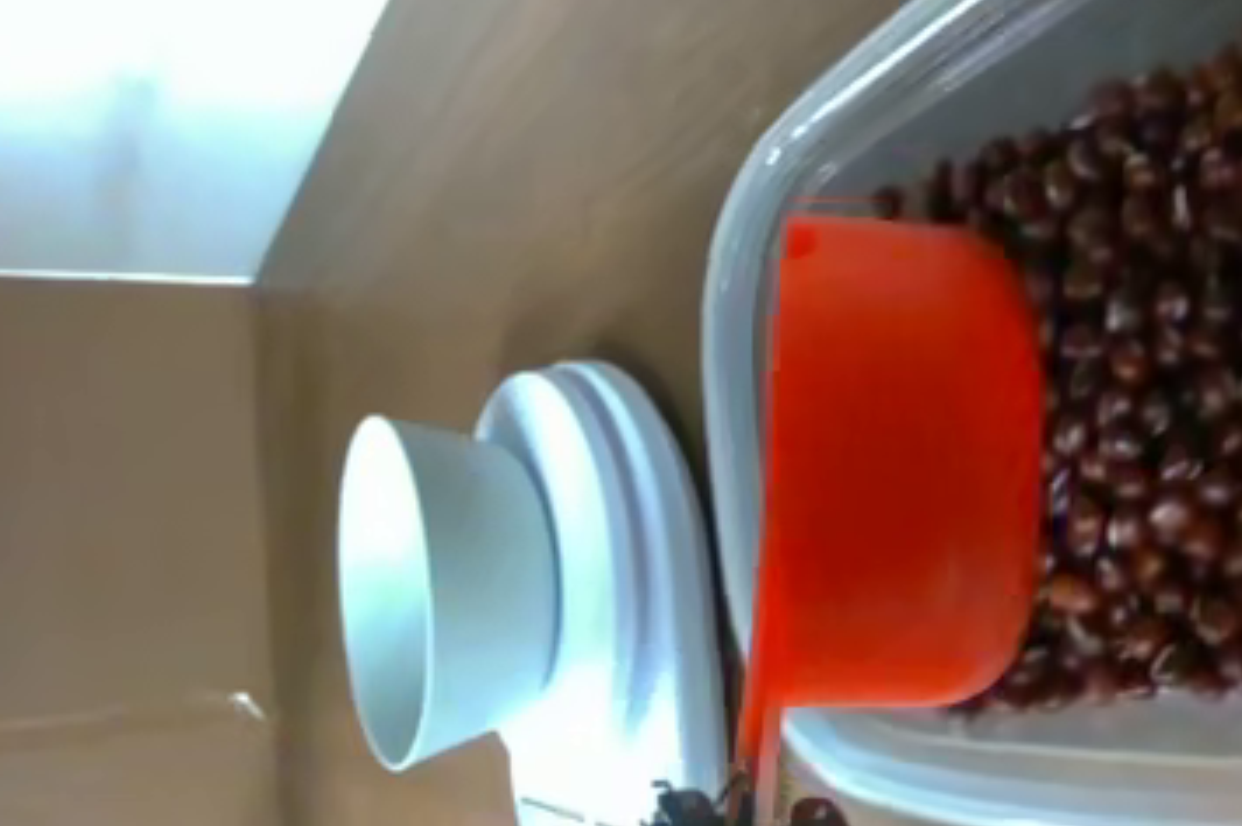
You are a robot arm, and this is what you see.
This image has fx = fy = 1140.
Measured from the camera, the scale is 362 millimeters away.
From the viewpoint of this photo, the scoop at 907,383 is 126 millimeters away.
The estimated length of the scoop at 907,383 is 57 millimeters.
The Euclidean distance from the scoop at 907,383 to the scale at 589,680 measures 260 millimeters.
